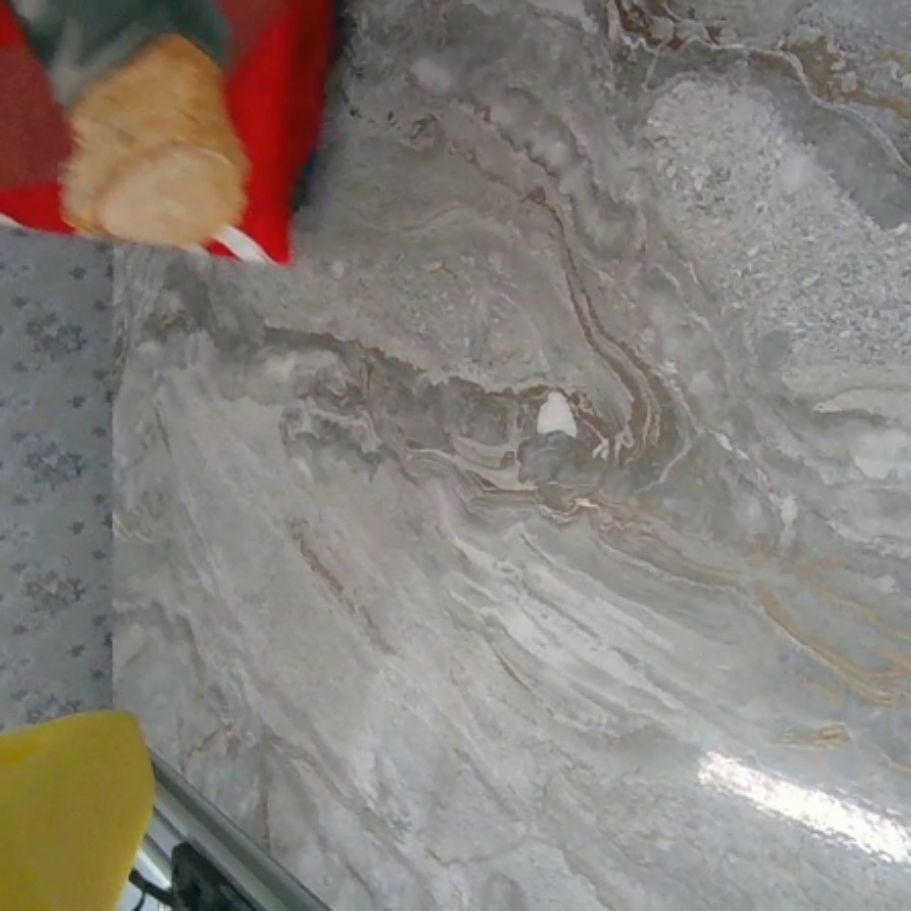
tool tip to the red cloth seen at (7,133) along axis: 0.19 m
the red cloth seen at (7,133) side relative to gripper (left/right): left
